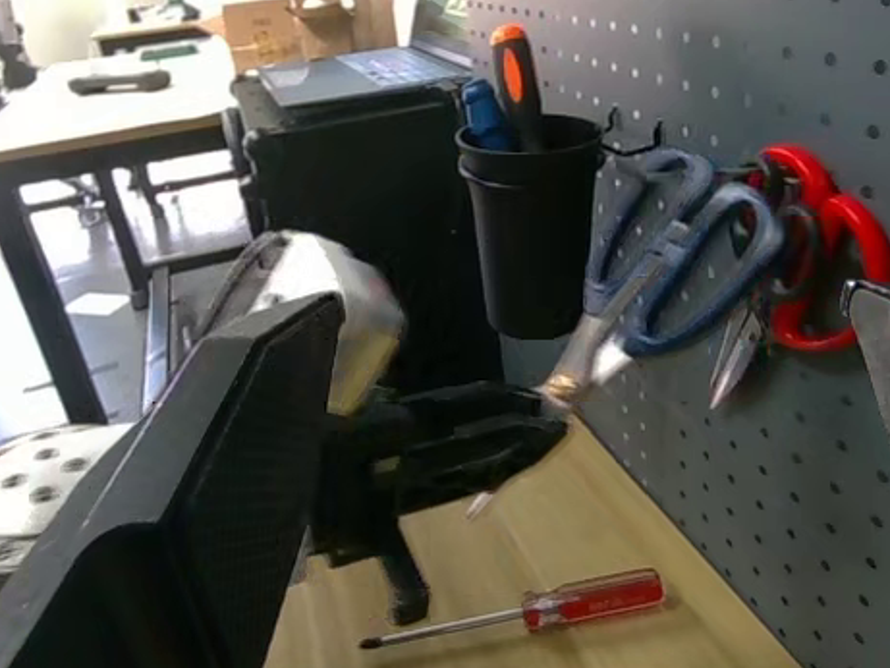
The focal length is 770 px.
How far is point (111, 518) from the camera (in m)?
0.062
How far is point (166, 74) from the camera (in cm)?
144.5
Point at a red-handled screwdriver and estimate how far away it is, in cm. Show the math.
Location: (624, 593)
Edge pixels: (364, 648), (662, 584)
Size in the image = sqrt((662 - 364)^2 + (648 - 584)^2) = 305 px
True size: about 17.9 cm
Depth = focal length * true size / size in the image = 770 * 17.9 / 305 = 45.2 cm
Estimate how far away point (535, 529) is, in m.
0.516
